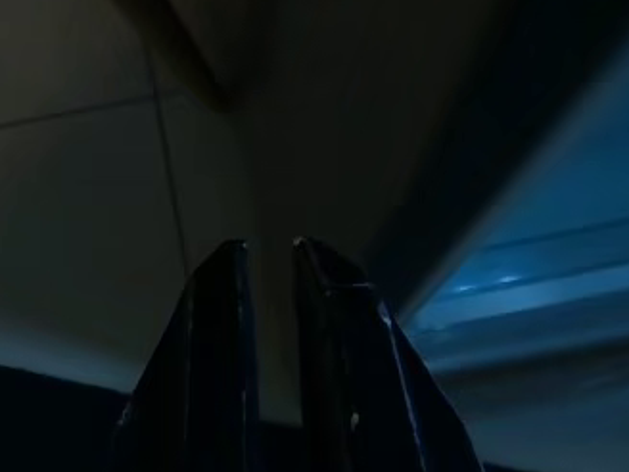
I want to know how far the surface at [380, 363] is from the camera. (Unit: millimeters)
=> Looks like 81 millimeters.
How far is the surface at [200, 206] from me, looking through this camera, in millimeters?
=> The surface at [200, 206] sits about 745 millimeters away.
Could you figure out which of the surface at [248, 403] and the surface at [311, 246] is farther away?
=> It's the surface at [311, 246].
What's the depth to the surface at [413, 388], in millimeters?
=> It's roughly 80 millimeters from the lens.
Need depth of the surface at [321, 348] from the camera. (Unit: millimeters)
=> 85 millimeters.
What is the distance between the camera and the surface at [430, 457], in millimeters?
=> Looks like 73 millimeters.
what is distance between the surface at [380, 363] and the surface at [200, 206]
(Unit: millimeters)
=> Around 675 millimeters, point to point.
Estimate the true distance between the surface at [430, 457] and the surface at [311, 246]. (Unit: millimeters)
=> The distance is about 34 millimeters.
